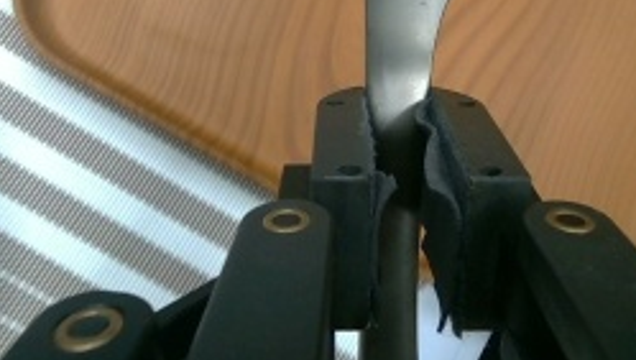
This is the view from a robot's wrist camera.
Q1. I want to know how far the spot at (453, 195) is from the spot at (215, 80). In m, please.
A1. ~0.15 meters.

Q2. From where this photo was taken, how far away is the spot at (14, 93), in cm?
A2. ~21 centimeters.

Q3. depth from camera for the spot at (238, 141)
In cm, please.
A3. ~21 centimeters.

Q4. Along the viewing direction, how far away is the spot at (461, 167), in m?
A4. ~0.08 meters.

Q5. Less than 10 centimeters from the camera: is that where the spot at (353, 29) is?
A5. No.

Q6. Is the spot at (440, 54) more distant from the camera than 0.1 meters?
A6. Yes.

